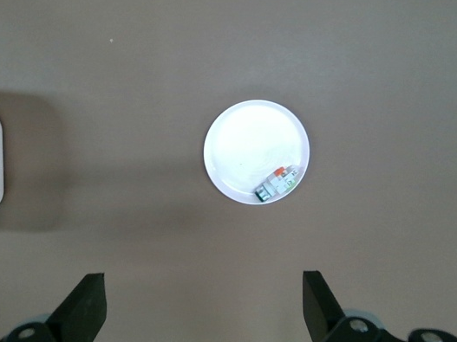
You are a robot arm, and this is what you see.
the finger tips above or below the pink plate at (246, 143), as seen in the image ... below
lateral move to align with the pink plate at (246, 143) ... right 5 cm
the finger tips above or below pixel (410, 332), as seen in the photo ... above
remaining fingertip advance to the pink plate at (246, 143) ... 44 cm
